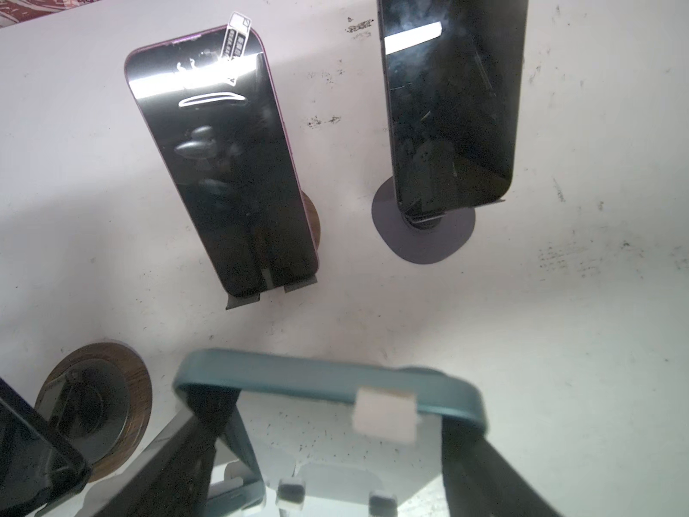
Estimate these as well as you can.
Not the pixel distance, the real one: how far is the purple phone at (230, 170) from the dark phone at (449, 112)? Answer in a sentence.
That's roughly 5.0 inches.
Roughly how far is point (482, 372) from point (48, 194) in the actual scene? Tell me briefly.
Close to 16.6 inches.
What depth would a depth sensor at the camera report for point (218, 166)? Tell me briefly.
6.5 inches, roughly.
